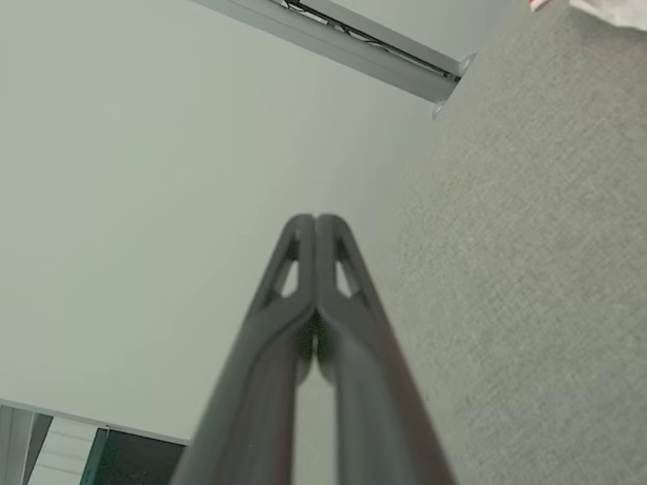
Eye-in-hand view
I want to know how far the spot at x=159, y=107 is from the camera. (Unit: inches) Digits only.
27.5
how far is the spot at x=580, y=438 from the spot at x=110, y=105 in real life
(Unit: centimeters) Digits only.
69.3
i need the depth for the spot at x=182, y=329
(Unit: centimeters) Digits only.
99.2
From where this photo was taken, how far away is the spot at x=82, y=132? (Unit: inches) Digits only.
28.6
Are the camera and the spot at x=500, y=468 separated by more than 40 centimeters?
No
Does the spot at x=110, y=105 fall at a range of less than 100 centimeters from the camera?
Yes
